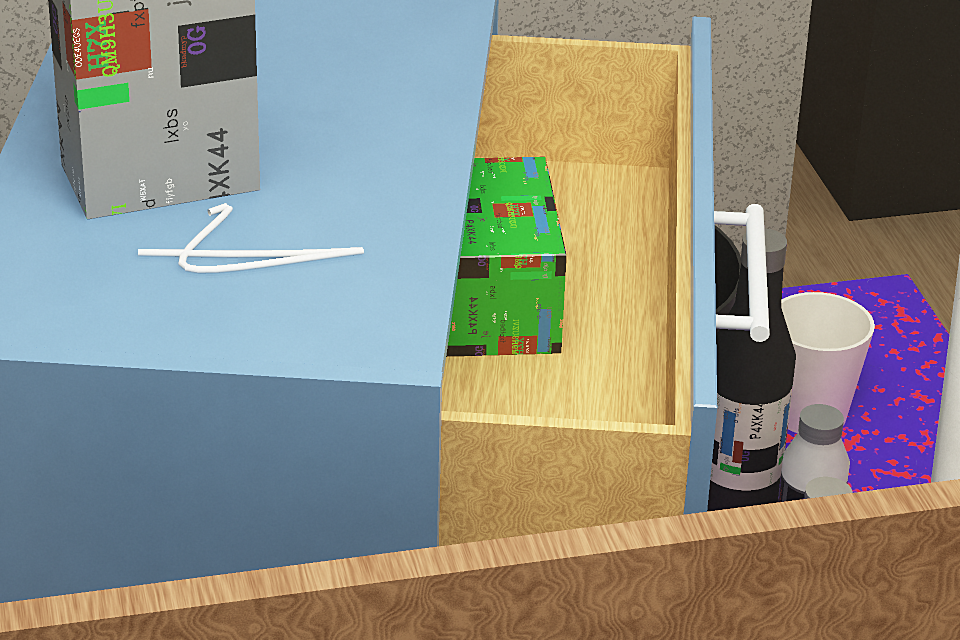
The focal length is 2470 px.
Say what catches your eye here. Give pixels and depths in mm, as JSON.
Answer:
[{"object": "box", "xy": [509, 263], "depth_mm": 1441}]

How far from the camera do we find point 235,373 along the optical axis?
1.24 meters

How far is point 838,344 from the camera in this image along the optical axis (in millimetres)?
1889

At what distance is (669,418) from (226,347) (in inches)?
10.22

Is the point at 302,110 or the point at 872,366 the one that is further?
the point at 872,366

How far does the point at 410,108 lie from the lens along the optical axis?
1471 millimetres

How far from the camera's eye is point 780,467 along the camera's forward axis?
1.76 metres

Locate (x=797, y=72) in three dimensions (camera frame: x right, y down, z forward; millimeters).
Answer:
(295, -230, 2293)

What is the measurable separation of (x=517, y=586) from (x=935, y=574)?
0.22m

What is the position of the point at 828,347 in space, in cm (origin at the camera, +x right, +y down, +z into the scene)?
(26.8, 2.1, 189.5)

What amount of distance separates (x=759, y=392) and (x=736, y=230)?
0.69m

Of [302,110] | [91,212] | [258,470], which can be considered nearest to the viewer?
[258,470]

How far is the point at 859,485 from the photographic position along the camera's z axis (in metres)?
1.82

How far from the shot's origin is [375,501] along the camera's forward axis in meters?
1.28

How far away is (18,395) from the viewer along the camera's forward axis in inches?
49.51

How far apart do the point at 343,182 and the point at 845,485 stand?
405 millimetres

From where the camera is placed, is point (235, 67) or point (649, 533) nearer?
point (649, 533)

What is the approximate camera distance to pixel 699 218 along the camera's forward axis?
4.607 feet
